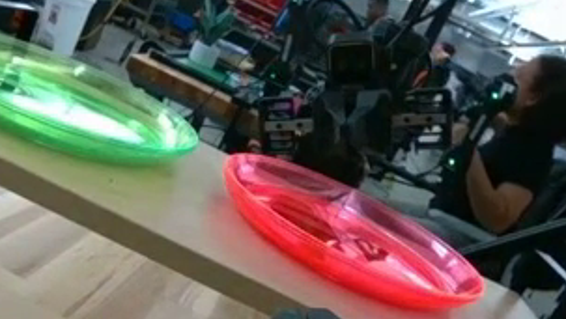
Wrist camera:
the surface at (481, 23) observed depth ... 491.4 cm.
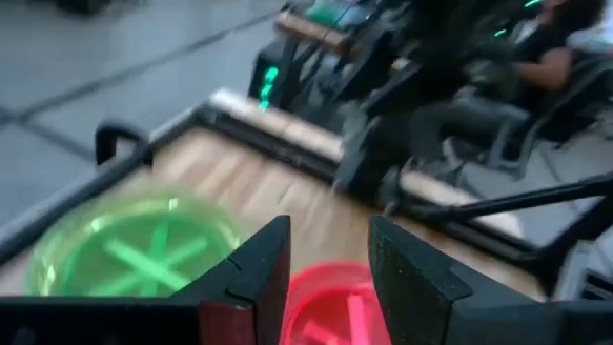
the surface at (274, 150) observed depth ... 67.3 cm.
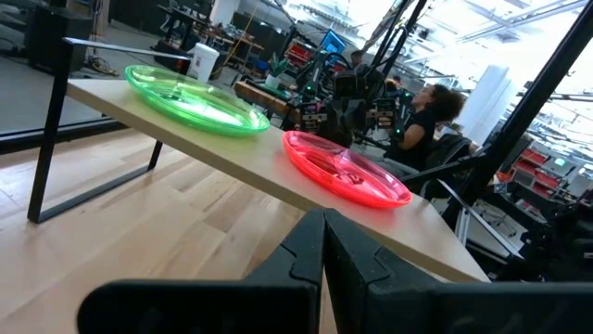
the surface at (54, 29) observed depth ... 262.2 cm.
